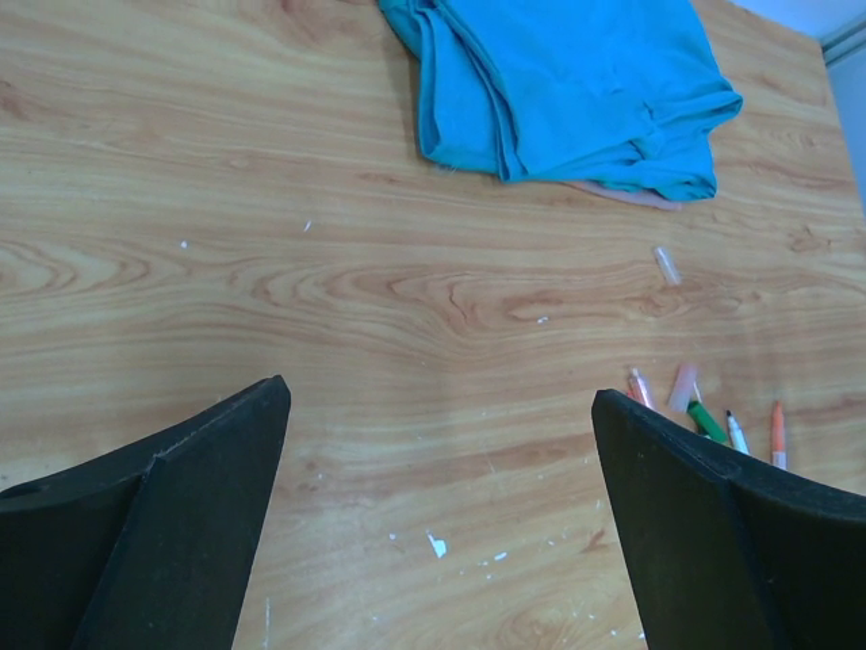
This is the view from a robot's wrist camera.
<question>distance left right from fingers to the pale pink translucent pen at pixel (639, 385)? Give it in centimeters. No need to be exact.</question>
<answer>Right: 14 centimeters</answer>
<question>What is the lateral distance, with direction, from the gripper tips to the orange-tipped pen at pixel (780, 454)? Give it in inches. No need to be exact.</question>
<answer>Right: 11 inches</answer>
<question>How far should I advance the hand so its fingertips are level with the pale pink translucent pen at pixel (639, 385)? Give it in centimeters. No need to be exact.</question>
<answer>14 centimeters</answer>
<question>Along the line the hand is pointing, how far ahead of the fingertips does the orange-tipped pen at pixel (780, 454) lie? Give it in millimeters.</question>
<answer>129 millimeters</answer>
